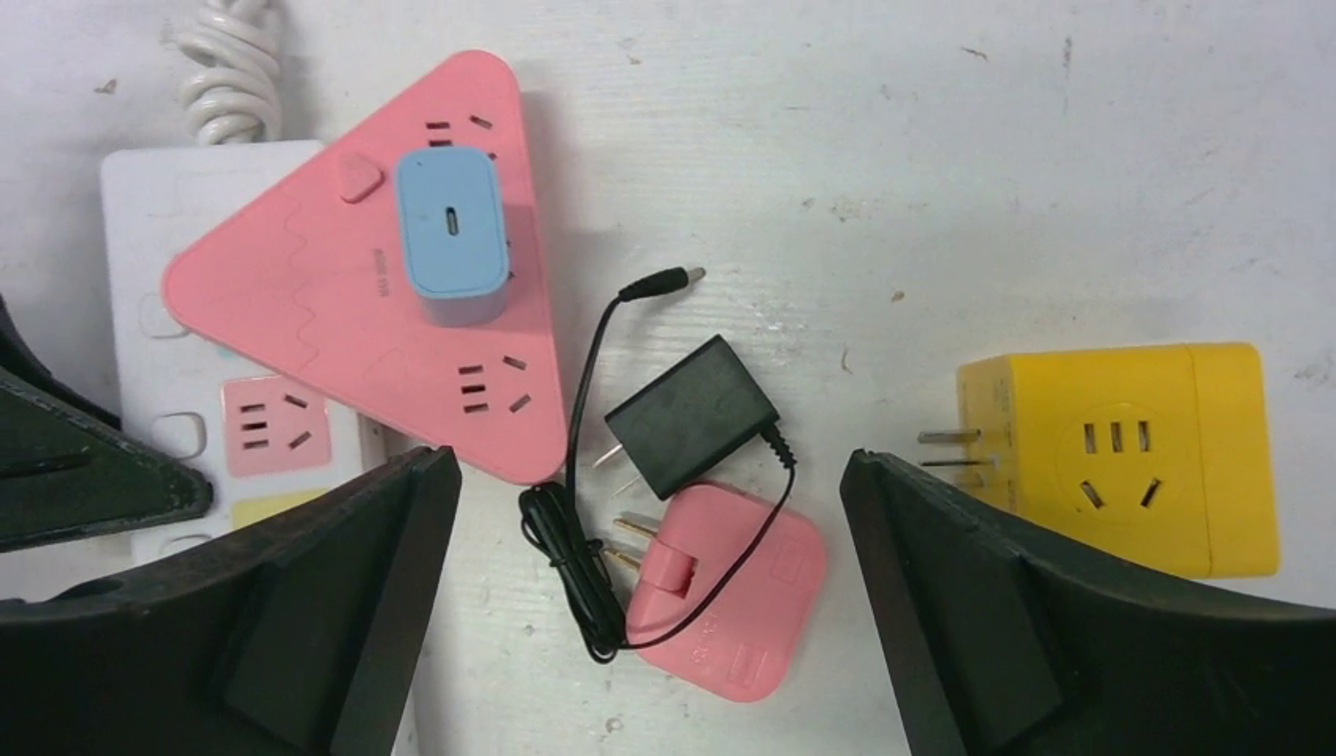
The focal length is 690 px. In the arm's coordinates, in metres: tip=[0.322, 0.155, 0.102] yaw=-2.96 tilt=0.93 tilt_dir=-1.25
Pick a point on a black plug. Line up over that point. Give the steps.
Black plug: at (703, 410)
Spot straight below the gripper: (694, 444)
Error right in the picture ≈ 0.003 m
Error up in the picture ≈ 0.012 m
Picture right, in the arm's axes = (cos(yaw), sin(yaw)) = (cos(-2.96), sin(-2.96)) = (-0.984, -0.181)
Picture up, in the arm's axes = (-sin(yaw), cos(yaw)) = (0.181, -0.984)
Move = error right · picture right + error up · picture up = 0.003 · (-0.984, -0.181) + 0.012 · (0.181, -0.984) = (-0.001, -0.012) m
Goal = tip + move = (0.322, 0.155) + (-0.001, -0.012) = (0.321, 0.143) m
Length of the move = √((-0.001)² + (-0.012)²) = 0.012 m
Lined up to begin with (within 0.02 m)? 0.012 < 0.02, so yes
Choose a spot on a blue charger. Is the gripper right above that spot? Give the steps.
Blue charger: at (448, 189)
Spot straight below the gripper: (694, 444)
Error right in the picture ≈ -0.061 m
Error up in the picture ≈ 0.072 m
Picture right, in the arm's axes = (cos(yaw), sin(yaw)) = (cos(-2.96), sin(-2.96)) = (-0.984, -0.181)
Picture up, in the arm's axes = (-sin(yaw), cos(yaw)) = (0.181, -0.984)
Move = error right · picture right + error up · picture up = -0.061 · (-0.984, -0.181) + 0.072 · (0.181, -0.984) = (0.073, -0.060) m
Goal = tip + move = (0.322, 0.155) + (0.073, -0.060) = (0.395, 0.095) m
Length of the move = √(0.073² + (-0.060)²) = 0.094 m
Lined up (within 0.02 m)? 0.094 ≥ 0.02, so no
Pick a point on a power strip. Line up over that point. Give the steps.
Power strip: at (281, 444)
Spot straight below the gripper: (694, 444)
Error right in the picture ≈ -0.142 m
Error up in the picture ≈ 0.000 m
Picture right, in the arm's axes = (cos(yaw), sin(yaw)) = (cos(-2.96), sin(-2.96)) = (-0.984, -0.181)
Picture up, in the arm's axes = (-sin(yaw), cos(yaw)) = (0.181, -0.984)
Move = error right · picture right + error up · picture up = -0.142 · (-0.984, -0.181) + 0.000 · (0.181, -0.984) = (0.140, 0.026) m
Goal = tip + move = (0.322, 0.155) + (0.140, 0.026) = (0.462, 0.181) m
Length of the move = √(0.140² + 0.026²) = 0.142 m
Lined up to begin with (within 0.02 m)? 0.142 ≥ 0.02, so no
